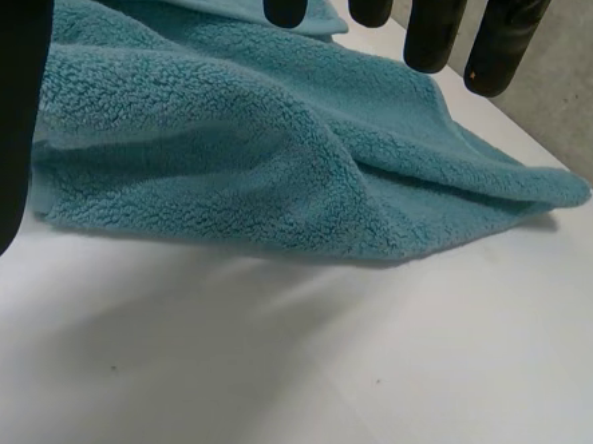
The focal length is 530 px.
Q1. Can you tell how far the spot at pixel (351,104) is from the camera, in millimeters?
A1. That's 378 mm.

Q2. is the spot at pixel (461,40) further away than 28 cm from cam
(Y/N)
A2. Y

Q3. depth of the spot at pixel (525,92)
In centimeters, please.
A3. 66.1 cm.

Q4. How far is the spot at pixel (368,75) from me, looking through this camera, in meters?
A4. 0.384 m or so.

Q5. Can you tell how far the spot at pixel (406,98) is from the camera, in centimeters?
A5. 40.3 cm or so.

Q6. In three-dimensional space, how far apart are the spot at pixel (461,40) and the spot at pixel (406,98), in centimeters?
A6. About 34.6 cm apart.

